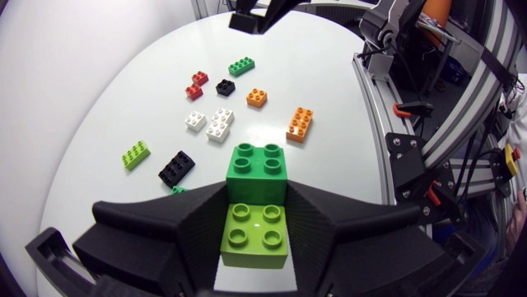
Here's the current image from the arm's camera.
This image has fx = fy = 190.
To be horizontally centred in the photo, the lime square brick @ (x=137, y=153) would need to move right.
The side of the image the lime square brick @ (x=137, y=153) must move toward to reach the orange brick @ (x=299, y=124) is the right.
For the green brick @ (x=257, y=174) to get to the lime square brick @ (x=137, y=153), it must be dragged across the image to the left.
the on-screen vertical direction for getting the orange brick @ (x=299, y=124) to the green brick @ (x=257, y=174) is down
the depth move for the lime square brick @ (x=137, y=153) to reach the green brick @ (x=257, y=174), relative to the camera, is closer
